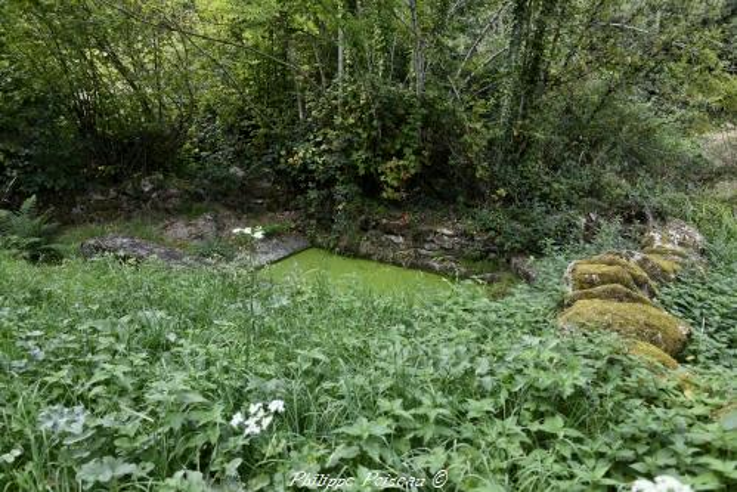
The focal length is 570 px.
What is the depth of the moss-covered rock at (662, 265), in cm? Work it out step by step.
Edges: (643, 258), (681, 270)
Actual size ≈ 30.4 cm
Apparent size = √((681 - 643)² + (270 - 258)²) = 40 px
Depth = focal length · actual size / apparent size = 570 · 30.4 / 40 = 433.2 cm
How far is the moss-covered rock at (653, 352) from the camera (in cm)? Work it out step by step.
Edges: (628, 343), (678, 363)
Actual size ≈ 23.9 cm
Apparent size = √((678 - 628)² + (363 - 343)²) = 54 px
Depth = focal length · actual size / apparent size = 570 · 23.9 / 54 = 252.3 cm
